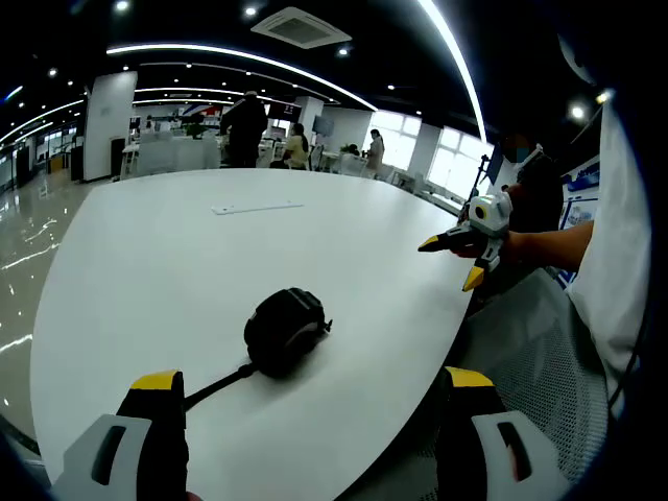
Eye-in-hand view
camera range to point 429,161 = 470.0 centimeters
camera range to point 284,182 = 96.4 centimeters
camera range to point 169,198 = 54.0 centimeters
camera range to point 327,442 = 16.3 centimeters
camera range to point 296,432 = 16.6 centimeters
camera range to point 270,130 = 356.5 centimeters
